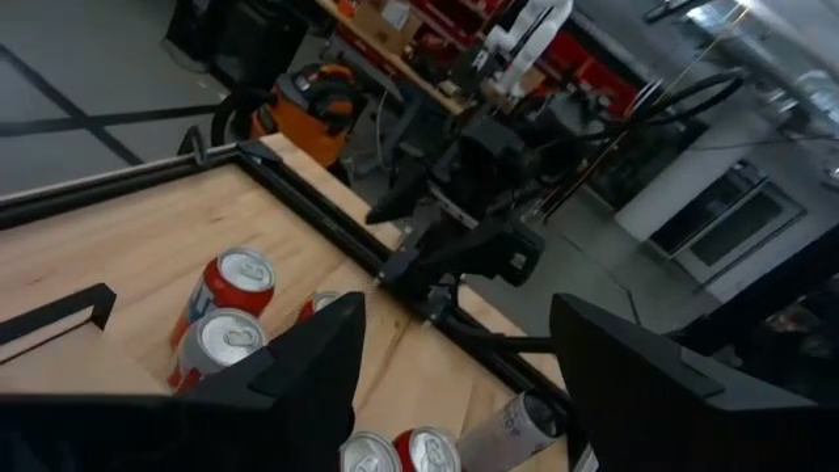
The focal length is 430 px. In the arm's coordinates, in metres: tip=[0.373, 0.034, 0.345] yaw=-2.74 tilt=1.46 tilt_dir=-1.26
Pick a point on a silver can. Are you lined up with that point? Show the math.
Silver can: pixel (519, 430)
Where the gripper would land if it went straight down: below the image
Offset right in the image ≈ 0.249 m
Offset up in the image ≈ 0.200 m
Image right, in the arm's axes = (cos(yaw), sin(yaw)) = (cos(-2.74), sin(-2.74)) = (-0.920, -0.391)
Image up, in the arm's axes = (-sin(yaw), cos(yaw)) = (0.391, -0.920)
Move = offset right × image right + offset up × image up = 0.249 × (-0.920, -0.391) + 0.200 × (0.391, -0.920) = (-0.151, -0.281) m
New position = tip + move = (0.373, 0.034) + (-0.151, -0.281) = (0.222, -0.247) m
Distance to move = √((-0.151)² + (-0.281)²) = 0.319 m
Lined up (within 0.02 m)? 0.319 ≥ 0.02, so no
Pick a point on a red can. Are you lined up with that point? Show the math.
Red can: pixel (426, 450)
Where the gripper would land if it went straight down: below the image
Offset right in the image ≈ 0.146 m
Offset up in the image ≈ 0.147 m
Image right, in the arm's axes = (cos(yaw), sin(yaw)) = (cos(-2.74), sin(-2.74)) = (-0.920, -0.391)
Image up, in the arm's axes = (-sin(yaw), cos(yaw)) = (0.391, -0.920)
Move = offset right × image right + offset up × image up = 0.146 × (-0.920, -0.391) + 0.147 × (0.391, -0.920) = (-0.077, -0.192) m
New position = tip + move = (0.373, 0.034) + (-0.077, -0.192) = (0.296, -0.158) m
Distance to move = √((-0.077)² + (-0.192)²) = 0.207 m
Lined up (within 0.02 m)? 0.207 ≥ 0.02, so no
